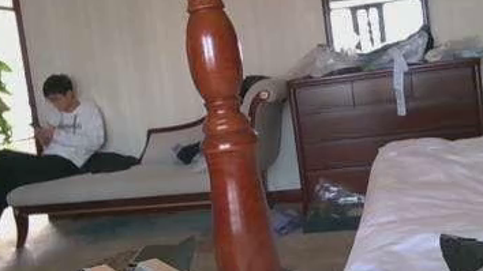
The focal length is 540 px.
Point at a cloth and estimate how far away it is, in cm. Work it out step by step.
Position in the image: (79, 132)
Edge pixels: (55, 130), (104, 136)
Size in the image = √((104 - 55)² + (136 - 130)²) = 49 px
Physical size ≈ 34.7 cm
Depth = focal length · physical size / size in the image = 540 · 34.7 / 49 = 382.4 cm
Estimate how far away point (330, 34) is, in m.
3.736
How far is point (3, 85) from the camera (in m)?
4.783
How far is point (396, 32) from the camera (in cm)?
367.1
